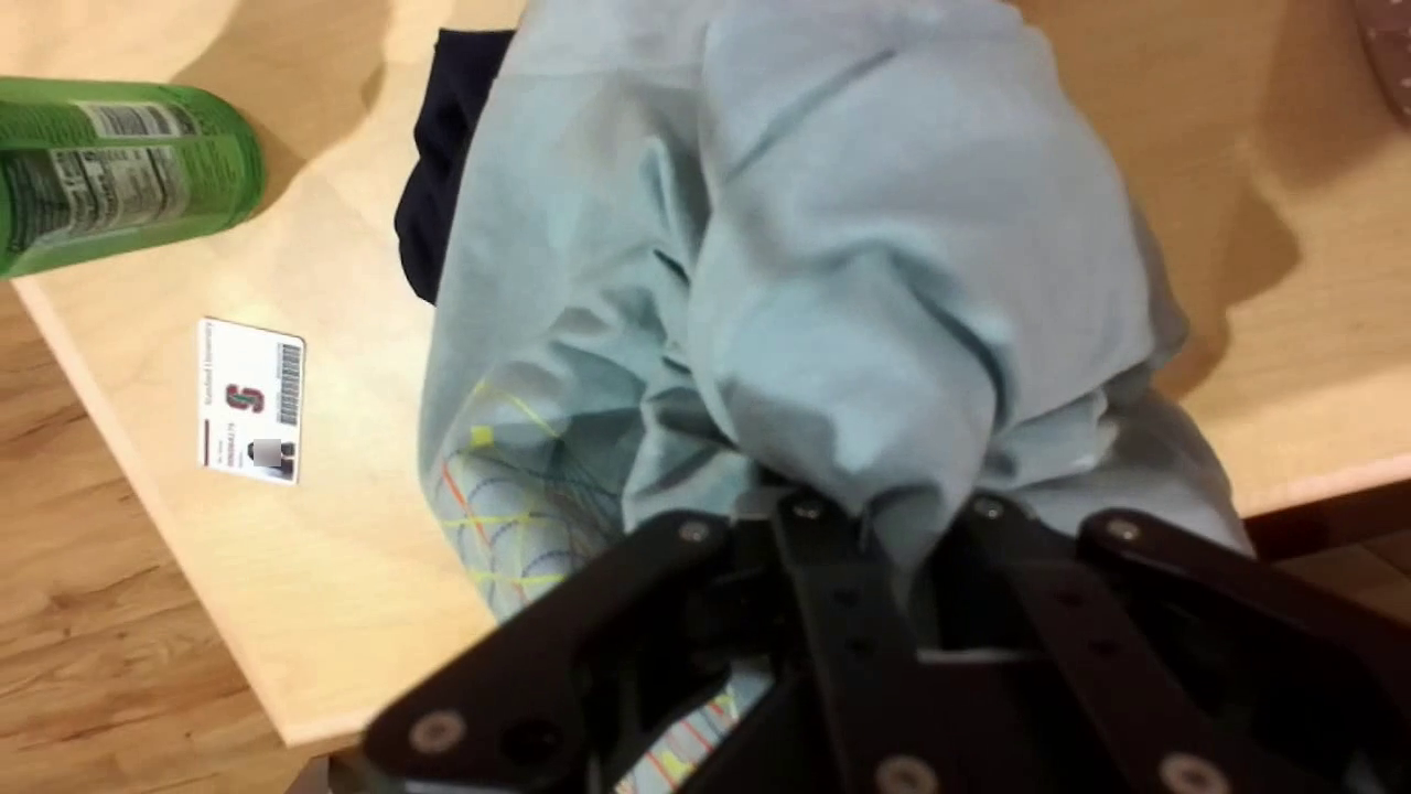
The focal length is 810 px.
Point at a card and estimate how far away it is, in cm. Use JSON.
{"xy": [251, 356], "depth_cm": 41.3}
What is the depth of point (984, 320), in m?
0.14
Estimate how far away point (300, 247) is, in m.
0.40
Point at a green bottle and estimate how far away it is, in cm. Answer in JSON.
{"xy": [129, 156], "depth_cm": 31.7}
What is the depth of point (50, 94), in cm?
29.8
